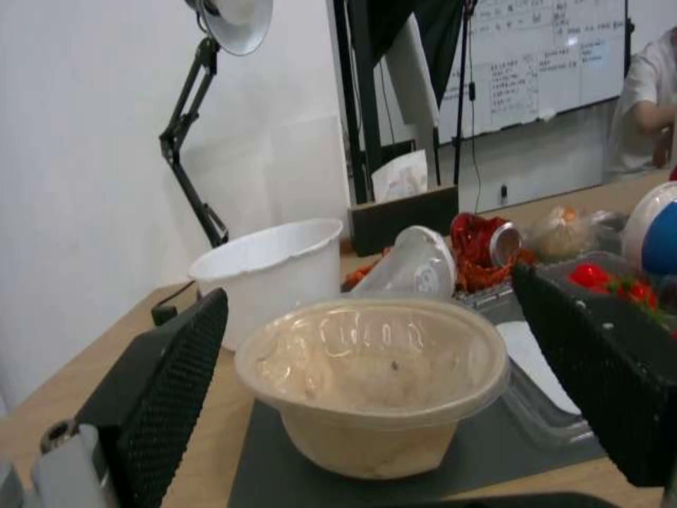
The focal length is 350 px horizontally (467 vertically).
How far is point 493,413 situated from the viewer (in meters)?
0.274

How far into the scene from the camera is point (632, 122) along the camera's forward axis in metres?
1.601

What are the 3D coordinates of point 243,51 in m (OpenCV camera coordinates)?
(-0.142, -0.230, 0.498)

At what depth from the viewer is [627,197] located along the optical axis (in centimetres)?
68.7

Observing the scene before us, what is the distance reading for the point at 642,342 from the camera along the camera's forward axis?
0.240ft

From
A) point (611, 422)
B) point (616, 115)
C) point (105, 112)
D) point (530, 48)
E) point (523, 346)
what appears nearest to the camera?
point (611, 422)

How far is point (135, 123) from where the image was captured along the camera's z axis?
29.58 inches

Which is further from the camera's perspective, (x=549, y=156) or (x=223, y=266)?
(x=549, y=156)

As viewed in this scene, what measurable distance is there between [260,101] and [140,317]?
1.367 feet

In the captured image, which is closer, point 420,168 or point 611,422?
point 611,422

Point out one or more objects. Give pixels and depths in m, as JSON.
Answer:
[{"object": "whiteboard", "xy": [537, 64], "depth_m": 2.483}]

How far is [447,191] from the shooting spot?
715mm

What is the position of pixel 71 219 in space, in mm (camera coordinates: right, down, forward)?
(-622, -74, 781)

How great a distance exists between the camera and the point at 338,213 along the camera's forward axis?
2.539 feet

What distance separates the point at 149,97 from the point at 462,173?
2583 millimetres

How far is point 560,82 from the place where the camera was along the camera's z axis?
2523mm

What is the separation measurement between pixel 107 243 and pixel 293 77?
520mm

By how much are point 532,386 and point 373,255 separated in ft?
1.472
